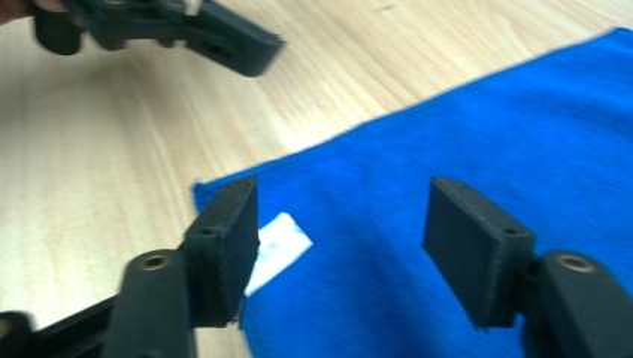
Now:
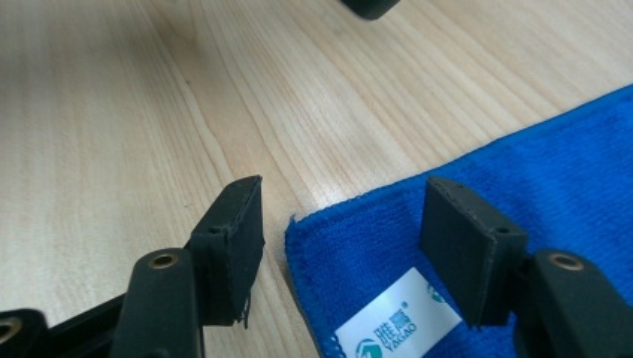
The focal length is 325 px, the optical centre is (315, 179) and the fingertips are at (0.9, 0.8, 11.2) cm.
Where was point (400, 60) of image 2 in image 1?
[305, 70]
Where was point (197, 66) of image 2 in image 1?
[153, 84]
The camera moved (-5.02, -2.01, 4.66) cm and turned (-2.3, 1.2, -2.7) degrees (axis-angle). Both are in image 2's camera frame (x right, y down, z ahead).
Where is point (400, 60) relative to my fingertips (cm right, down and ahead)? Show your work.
Same point in image 1: (305, 70)
Lens distortion: small
Without the rotation = (305, 70) rotated by (2.3, -1.2, 2.7) degrees = (304, 55)
Parallax in x = 304 − 400 = -96 px
Pixels from centre = 304 − 315 = -11 px
Depth = (focal length × move right − pixels from centre × move ahead) ÷ parallax = (325 × (-5.02) − (-11) × 4.66) ÷ (-96) = (-1631.5 − (-51.26)) ÷ (-96) = -1580.24 ÷ (-96) = 16.5 cm
Right of the camera = (x − centre x) × depth ÷ focal length = (400 − 315) × 16.5 ÷ 325 = 4.3 cm
Down from the camera = (y − centre y) × depth ÷ focal length = (60 − 179) × 16.5 ÷ 325 = -6.0 cm
Offset = (right, down, depth) − fingertips = (4.3, -6.0, 16.5) − (0.9, 0.8, 11.2) = (3.4, -6.8, 5.3) cm
Between the fingers? no
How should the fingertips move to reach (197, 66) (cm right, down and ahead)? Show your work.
Same point in image 1: (153, 84)
Lens distortion: small
Without the rotation = (153, 84) rotated by (2.3, -1.2, 2.7) degrees = (147, 61)
Parallax in x = 147 − 197 = -50 px
Pixels from centre = 147 − 315 = -168 px
Depth = (focal length × move right − pixels from centre × move ahead) ÷ parallax = (325 × (-5.02) − (-168) × 4.66) ÷ (-50) = (-1631.5 − (-782.88)) ÷ (-50) = -848.62 ÷ (-50) = 17.0 cm
Right of the camera = (x − centre x) × depth ÷ focal length = (197 − 315) × 17.0 ÷ 325 = -6.2 cm
Down from the camera = (y − centre y) × depth ÷ focal length = (66 − 179) × 17.0 ÷ 325 = -5.9 cm
Offset = (right, down, depth) − fingertips = (-6.2, -5.9, 17.0) − (0.9, 0.8, 11.2) = (-7.1, -6.7, 5.8) cm
Between the fingers? no
